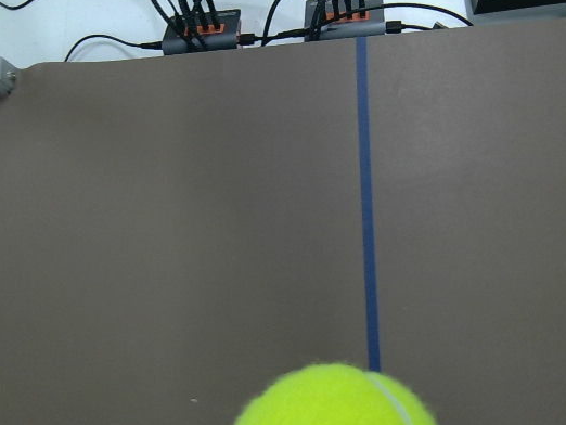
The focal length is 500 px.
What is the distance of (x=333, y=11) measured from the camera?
1.905ft

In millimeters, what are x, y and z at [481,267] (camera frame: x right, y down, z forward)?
(172, 47, 428)

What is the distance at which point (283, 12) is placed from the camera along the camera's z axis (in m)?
0.627

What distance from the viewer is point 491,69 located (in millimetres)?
466

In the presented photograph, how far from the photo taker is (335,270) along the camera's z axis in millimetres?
450

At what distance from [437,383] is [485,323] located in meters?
0.065

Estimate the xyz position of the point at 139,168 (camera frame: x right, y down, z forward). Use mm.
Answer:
(-144, -44, 507)

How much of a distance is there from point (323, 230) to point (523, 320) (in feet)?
0.610

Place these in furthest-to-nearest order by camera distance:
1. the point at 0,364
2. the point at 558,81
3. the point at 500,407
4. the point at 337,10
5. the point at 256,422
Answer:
1. the point at 337,10
2. the point at 0,364
3. the point at 558,81
4. the point at 500,407
5. the point at 256,422

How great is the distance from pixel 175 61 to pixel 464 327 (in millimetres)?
384

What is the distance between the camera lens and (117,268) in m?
0.486

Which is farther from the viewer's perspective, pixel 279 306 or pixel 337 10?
pixel 337 10

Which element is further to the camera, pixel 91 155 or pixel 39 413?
pixel 91 155

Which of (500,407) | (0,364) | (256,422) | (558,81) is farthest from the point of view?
(0,364)

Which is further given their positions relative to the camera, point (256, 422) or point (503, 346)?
point (503, 346)

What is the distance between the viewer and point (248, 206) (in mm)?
478

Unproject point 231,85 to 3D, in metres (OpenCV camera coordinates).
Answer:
(-0.052, -0.128, 0.509)

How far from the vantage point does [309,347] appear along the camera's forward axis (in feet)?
1.437

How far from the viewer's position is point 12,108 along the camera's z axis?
1.797 feet

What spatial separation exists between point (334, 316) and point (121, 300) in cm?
20.3

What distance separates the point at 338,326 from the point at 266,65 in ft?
0.874

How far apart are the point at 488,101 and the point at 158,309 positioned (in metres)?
0.362

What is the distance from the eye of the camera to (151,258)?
1.583 feet
